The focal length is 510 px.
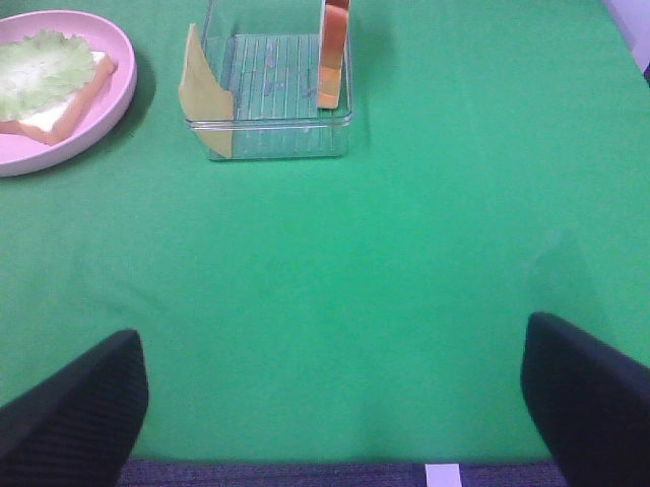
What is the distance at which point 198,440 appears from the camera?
0.313 m

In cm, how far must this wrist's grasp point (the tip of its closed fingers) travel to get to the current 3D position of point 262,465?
21.8

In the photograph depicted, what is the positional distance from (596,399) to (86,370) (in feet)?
0.306

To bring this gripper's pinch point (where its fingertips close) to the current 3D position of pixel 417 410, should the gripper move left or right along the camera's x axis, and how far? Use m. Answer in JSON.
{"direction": "right", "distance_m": 0.058}

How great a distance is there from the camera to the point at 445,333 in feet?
1.132

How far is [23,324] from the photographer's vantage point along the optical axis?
14.16 inches

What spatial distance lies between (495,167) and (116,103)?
327 millimetres

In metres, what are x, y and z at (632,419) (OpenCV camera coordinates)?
(0.049, 0.031, 0.082)

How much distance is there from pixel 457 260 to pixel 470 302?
0.035 meters

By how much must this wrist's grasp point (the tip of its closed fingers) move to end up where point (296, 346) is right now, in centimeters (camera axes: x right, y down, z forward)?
(-2.0, 5.1, 22.3)

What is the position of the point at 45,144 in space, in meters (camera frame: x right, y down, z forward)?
(-0.243, -0.070, 0.445)

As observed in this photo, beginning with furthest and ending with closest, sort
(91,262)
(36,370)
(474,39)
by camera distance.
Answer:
(474,39), (91,262), (36,370)

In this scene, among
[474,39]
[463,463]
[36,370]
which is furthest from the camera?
[474,39]

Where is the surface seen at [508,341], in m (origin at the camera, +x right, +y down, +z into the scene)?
(0.122, 0.078, 0.340)

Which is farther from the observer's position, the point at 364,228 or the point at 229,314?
the point at 364,228

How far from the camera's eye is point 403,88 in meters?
0.482

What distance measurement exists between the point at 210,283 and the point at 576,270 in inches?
10.42

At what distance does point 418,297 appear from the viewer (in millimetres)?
360

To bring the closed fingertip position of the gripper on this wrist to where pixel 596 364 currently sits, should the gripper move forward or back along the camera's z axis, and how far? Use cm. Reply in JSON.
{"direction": "back", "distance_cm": 2.9}

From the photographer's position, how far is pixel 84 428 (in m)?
0.093

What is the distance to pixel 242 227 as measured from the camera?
399 mm

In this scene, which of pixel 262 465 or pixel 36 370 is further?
pixel 36 370

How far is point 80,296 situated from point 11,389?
7.1cm

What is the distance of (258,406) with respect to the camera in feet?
1.059

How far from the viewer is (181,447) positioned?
31.1cm

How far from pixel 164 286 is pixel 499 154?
0.291 metres

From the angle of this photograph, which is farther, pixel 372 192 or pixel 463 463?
pixel 372 192
